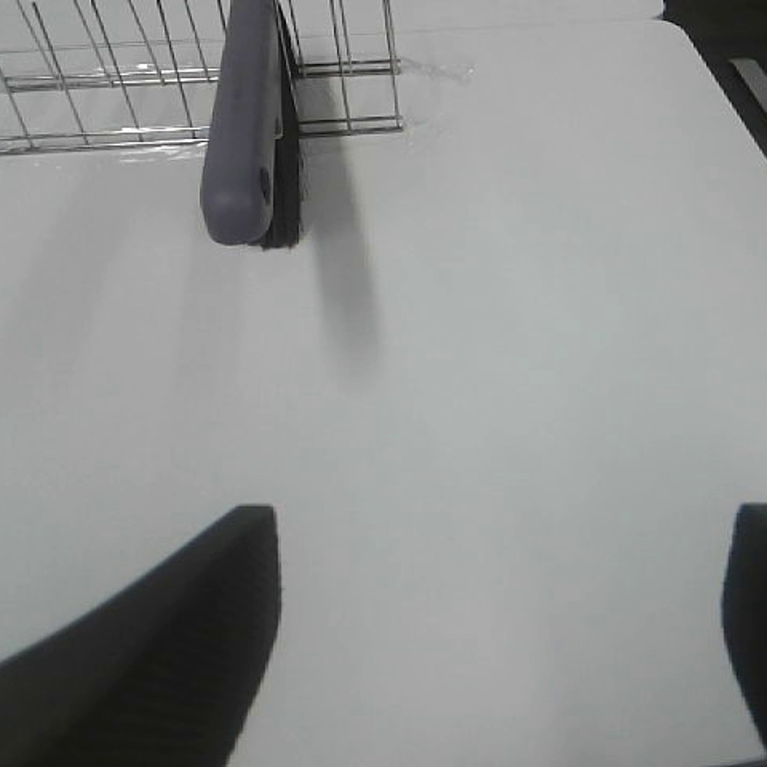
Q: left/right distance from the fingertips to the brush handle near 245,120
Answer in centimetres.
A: Compared with the fingertips, the brush handle near 245,120 sits off to the side by 11.2 cm left.
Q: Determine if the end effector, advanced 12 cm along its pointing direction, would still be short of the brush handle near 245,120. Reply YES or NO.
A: YES
